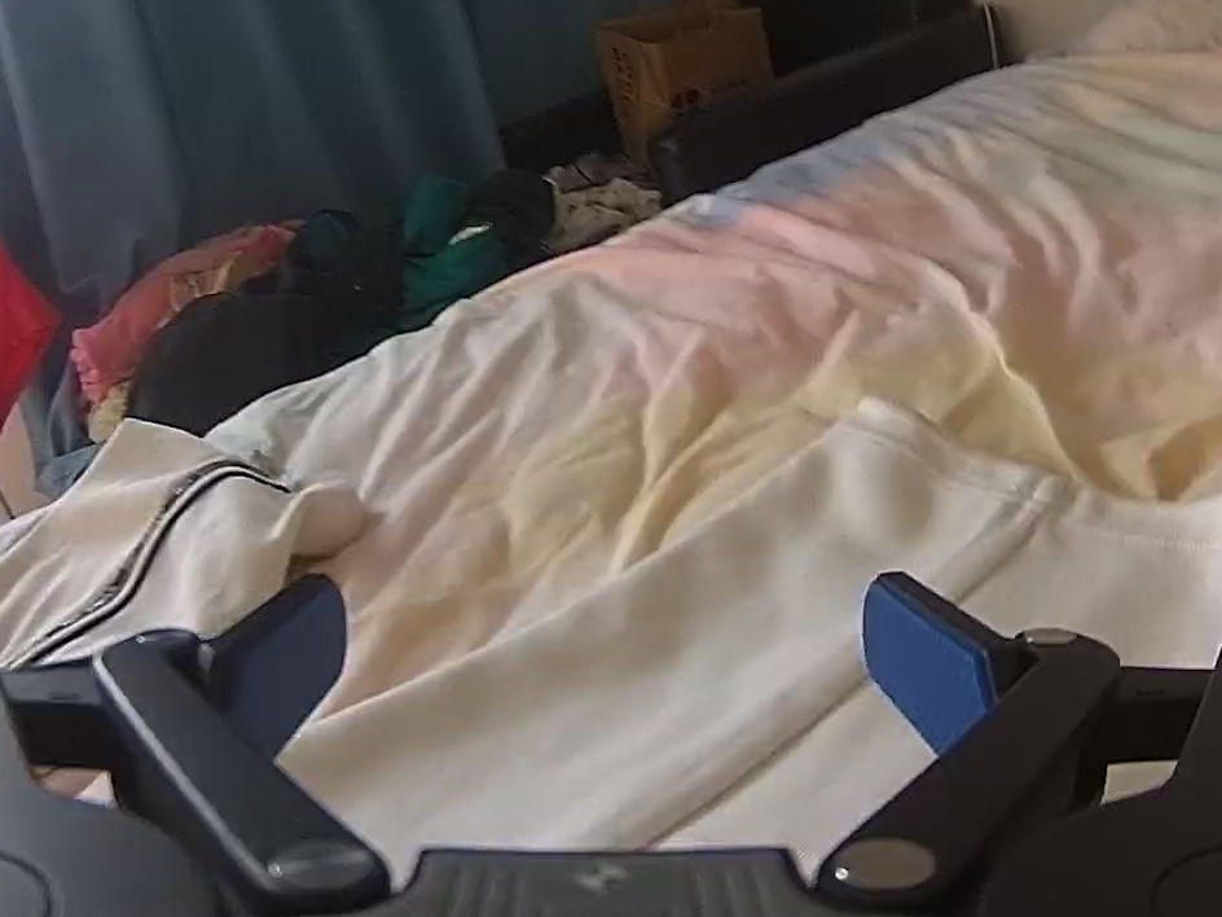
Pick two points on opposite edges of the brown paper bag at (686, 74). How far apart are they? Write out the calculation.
True size ≈ 29.5 cm
Edge pixels: (611, 95), (768, 53)
Apparent size = √((768 - 611)² + (95 - 53)²) = 163 px
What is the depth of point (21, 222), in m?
1.34
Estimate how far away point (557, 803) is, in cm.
28.0
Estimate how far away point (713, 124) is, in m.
1.20
